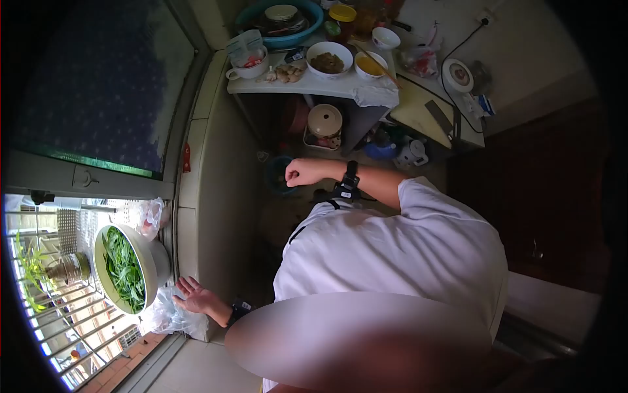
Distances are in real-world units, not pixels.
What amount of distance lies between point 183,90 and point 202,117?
0.393 ft

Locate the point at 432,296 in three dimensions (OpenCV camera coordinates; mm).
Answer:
(122, 97, 158)

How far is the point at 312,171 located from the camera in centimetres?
46.6

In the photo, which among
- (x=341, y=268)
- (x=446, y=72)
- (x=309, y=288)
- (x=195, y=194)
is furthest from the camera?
(x=446, y=72)

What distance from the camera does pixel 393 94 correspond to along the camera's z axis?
58.1 cm

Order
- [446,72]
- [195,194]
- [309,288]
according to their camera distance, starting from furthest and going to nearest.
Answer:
[446,72] > [195,194] > [309,288]

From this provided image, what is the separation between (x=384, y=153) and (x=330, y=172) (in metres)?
0.973

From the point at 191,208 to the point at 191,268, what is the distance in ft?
0.629

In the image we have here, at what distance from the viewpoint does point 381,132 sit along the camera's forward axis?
1.149 m

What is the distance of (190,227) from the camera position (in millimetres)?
539

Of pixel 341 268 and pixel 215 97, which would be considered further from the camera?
pixel 215 97

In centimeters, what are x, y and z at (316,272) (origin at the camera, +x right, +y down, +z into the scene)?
(0.9, 11.6, 30.8)

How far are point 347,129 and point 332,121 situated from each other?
0.469ft

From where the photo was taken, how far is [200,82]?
0.535 meters

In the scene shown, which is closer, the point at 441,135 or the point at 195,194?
the point at 195,194

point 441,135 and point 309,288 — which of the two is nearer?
point 309,288

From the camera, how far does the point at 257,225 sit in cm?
129.0

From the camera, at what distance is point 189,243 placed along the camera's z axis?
53.7cm

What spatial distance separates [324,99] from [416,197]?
1.218 meters

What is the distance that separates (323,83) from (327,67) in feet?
0.193

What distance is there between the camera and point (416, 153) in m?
1.127

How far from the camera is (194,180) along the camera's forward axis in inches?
21.35

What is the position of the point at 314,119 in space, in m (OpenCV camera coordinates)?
(0.021, -0.500, 1.178)
